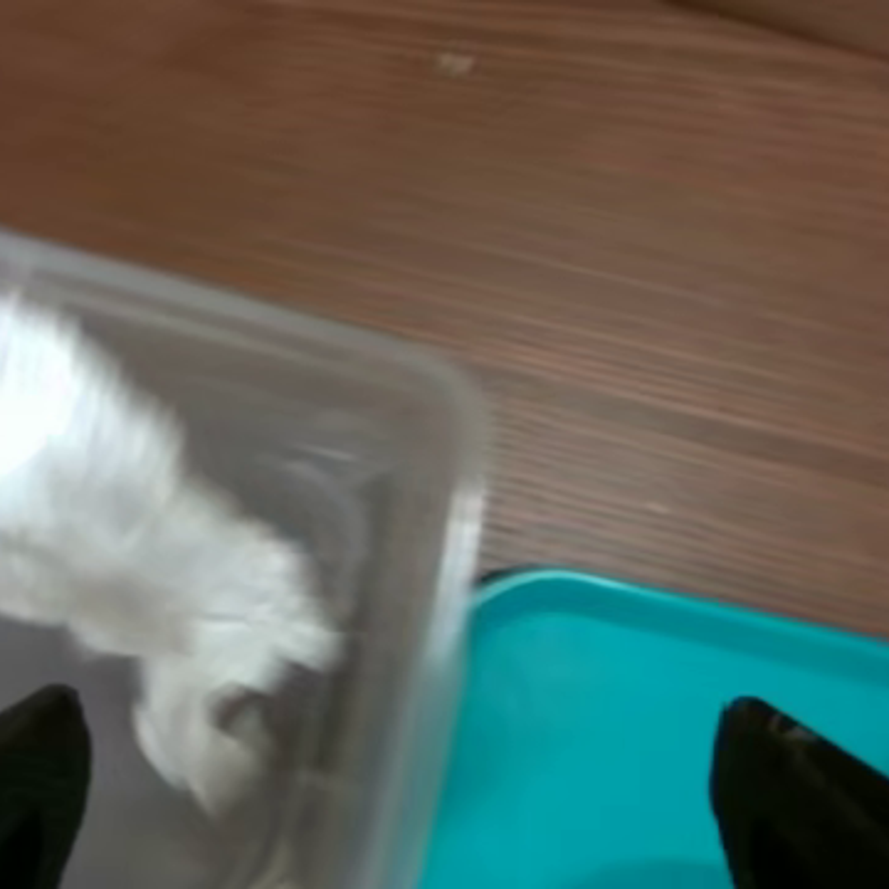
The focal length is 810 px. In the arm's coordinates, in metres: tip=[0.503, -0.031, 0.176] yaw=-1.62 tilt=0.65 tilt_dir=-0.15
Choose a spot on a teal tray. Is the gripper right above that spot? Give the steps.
Teal tray: pixel (613, 663)
Going straight down, the gripper lands at: (359, 645)
Gap right in the picture ≈ 0.087 m
Gap up in the picture ≈ -0.006 m
Picture right, in the arm's axes = (cos(yaw), sin(yaw)) = (cos(-1.62), sin(-1.62)) = (-0.049, -0.999)
Picture up, in the arm's axes = (-sin(yaw), cos(yaw)) = (0.999, -0.049)
Move = gap right × picture right + gap up × picture up = 0.087 × (-0.049, -0.999) + (-0.006) × (0.999, -0.049) = (-0.010, -0.087) m
Target = tip + move = (0.503, -0.031) + (-0.010, -0.087) = (0.493, -0.118) m
Distance to move = √((-0.010)² + (-0.087)²) = 0.088 m
Lined up (within 0.02 m)? 0.088 ≥ 0.02, so no
